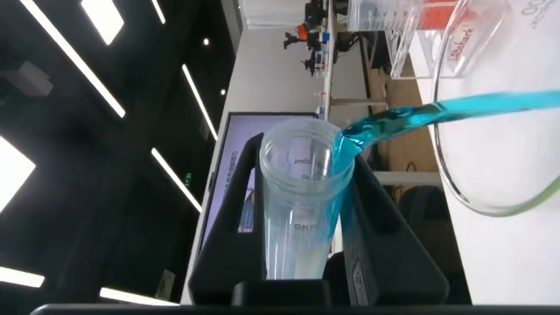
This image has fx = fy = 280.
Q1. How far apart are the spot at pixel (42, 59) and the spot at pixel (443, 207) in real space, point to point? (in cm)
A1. 368.7 cm

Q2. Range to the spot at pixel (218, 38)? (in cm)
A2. 529.5 cm

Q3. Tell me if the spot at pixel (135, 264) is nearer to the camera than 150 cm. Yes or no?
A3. no

